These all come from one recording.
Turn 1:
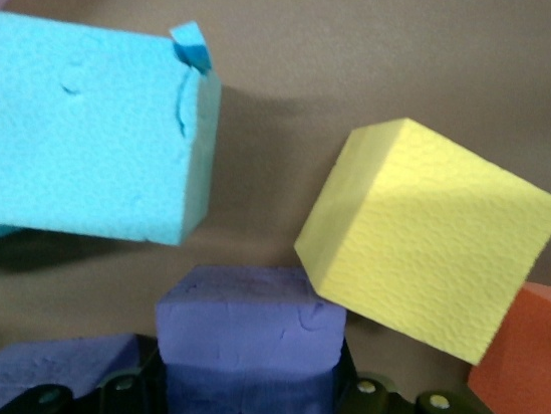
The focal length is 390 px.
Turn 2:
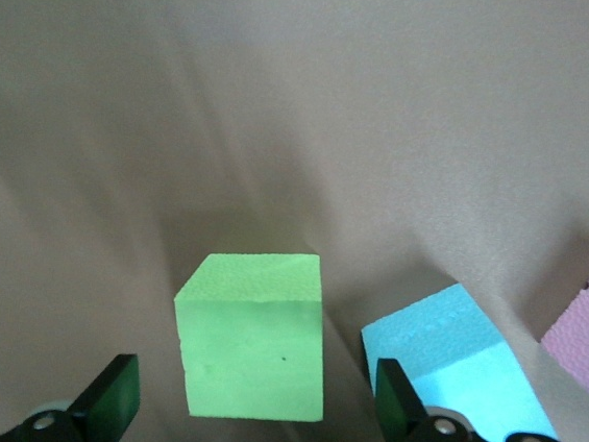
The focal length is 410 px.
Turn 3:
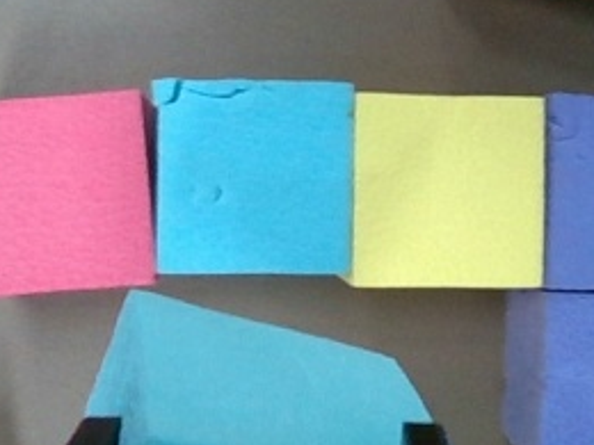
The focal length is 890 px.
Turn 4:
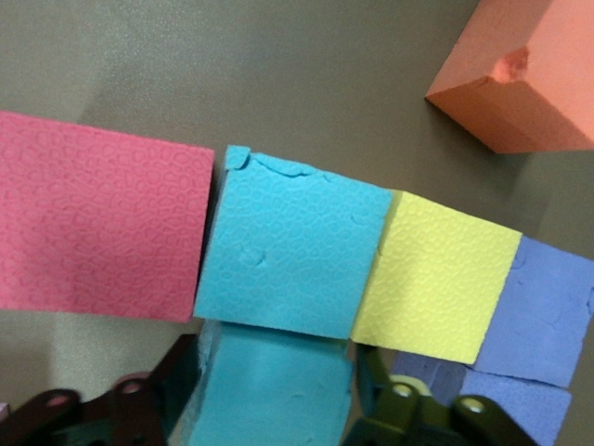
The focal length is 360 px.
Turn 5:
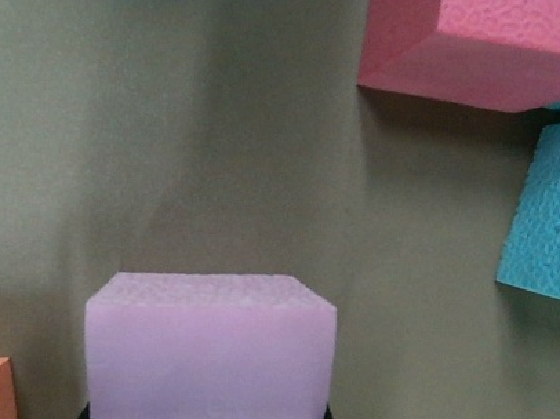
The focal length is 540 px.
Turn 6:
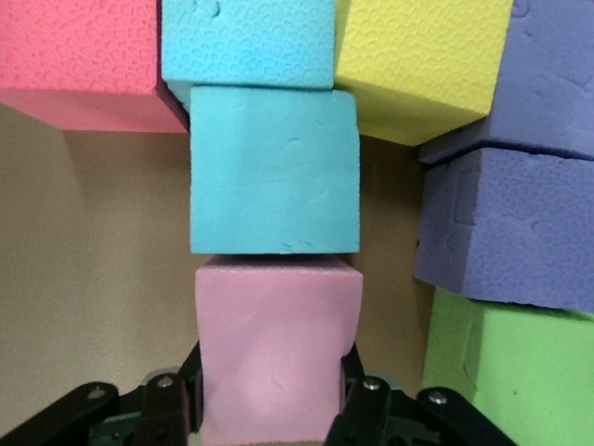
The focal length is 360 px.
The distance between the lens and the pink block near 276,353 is 12.7 cm.
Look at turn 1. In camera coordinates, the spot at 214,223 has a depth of 17.7 cm.
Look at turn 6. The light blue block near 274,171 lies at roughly 12.6 cm from the camera.
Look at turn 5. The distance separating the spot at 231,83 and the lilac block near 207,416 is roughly 10.9 cm.
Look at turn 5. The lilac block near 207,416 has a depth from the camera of 12.5 cm.
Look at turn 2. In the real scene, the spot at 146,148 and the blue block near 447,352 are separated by 17.4 cm, point to point.
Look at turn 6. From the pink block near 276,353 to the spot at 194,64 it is 10.3 cm.
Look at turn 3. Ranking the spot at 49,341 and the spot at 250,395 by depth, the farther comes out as the spot at 49,341.
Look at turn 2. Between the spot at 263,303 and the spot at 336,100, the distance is 10.3 cm.
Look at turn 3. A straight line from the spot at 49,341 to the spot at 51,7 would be 12.1 cm long.
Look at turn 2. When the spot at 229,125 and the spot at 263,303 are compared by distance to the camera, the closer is the spot at 263,303.
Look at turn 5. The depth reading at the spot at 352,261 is 19.2 cm.
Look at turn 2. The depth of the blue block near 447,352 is 17.3 cm.
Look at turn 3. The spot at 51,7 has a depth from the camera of 31.9 cm.
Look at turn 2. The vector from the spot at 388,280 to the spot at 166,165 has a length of 13.3 cm.
